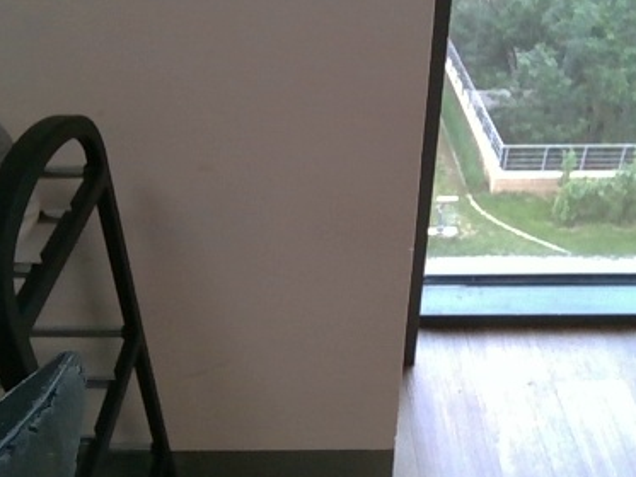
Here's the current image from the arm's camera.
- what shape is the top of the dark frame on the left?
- a rounded arch
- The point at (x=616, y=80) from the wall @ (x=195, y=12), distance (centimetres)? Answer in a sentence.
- The estimated distance from the wall @ (x=195, y=12) to the point at (x=616, y=80) is 69.2 cm.
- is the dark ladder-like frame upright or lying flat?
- upright
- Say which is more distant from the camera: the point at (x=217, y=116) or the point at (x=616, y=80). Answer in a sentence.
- Between the point at (x=217, y=116) and the point at (x=616, y=80), the object deeper in the scene is the point at (x=616, y=80).
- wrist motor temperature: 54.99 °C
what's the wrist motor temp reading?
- 54.99 °C
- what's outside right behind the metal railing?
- green trees
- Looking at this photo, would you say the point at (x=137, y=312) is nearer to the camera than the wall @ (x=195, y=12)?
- no
